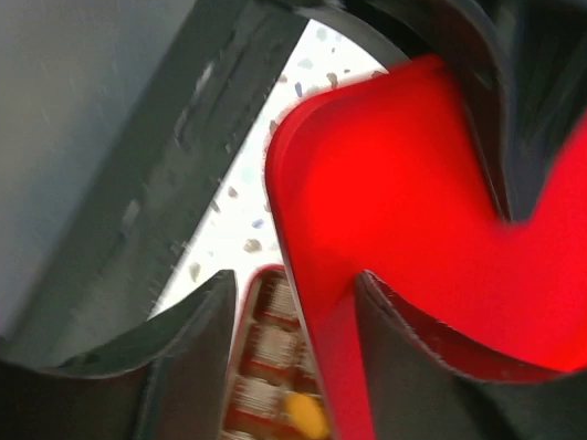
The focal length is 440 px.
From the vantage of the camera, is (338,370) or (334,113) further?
(338,370)

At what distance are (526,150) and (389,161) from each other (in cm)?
5.2

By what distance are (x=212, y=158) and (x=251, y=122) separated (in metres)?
0.051

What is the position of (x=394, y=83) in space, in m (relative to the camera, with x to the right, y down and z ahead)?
(0.031, -0.042, 0.133)

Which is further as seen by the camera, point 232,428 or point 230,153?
point 230,153

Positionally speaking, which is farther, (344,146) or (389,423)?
(344,146)

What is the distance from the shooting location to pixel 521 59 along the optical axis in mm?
126

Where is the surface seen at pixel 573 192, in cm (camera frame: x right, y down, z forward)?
(11.9, -1.2, 18.3)

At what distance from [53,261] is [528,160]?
1.287 ft

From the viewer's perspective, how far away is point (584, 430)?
36 mm

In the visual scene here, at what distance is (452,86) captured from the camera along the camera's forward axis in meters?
0.143

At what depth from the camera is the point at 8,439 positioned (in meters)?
0.039

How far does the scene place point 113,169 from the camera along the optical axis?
40.7 cm

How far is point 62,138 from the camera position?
1.356 feet

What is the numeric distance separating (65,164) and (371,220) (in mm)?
365

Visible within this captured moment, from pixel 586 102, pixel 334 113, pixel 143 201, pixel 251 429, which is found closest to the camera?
pixel 334 113

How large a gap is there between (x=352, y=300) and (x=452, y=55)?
80mm

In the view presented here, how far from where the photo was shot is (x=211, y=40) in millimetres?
425

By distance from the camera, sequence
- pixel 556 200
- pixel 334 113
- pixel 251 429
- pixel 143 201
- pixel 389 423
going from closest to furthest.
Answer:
pixel 389 423 < pixel 334 113 < pixel 556 200 < pixel 251 429 < pixel 143 201

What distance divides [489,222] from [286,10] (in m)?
0.347

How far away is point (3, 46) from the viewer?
430mm

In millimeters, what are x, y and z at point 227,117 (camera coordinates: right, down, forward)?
(-63, -97, 415)

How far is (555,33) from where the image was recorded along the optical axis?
133 mm
